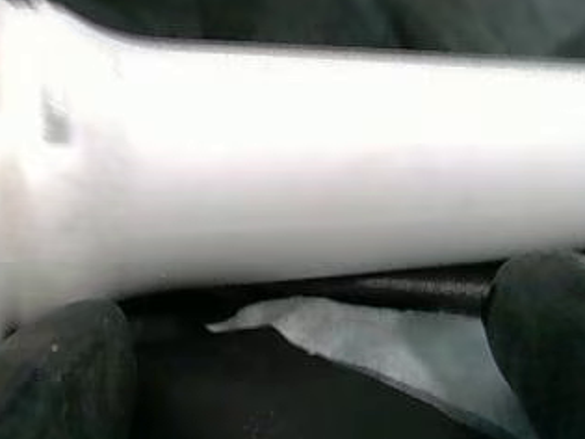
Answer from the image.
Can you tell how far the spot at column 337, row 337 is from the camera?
It's about 11.1 cm away.
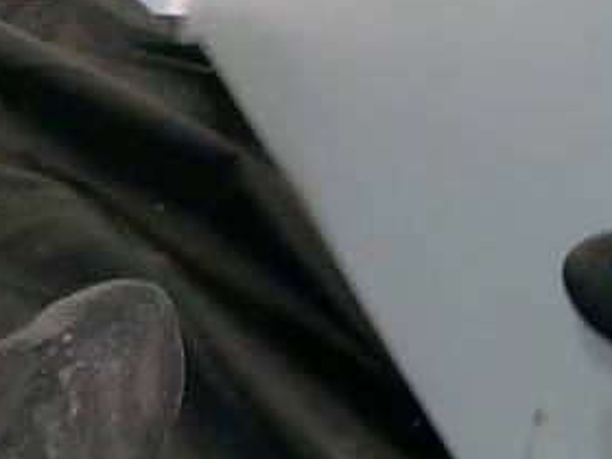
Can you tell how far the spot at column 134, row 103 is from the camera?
It's about 39.0 cm away.
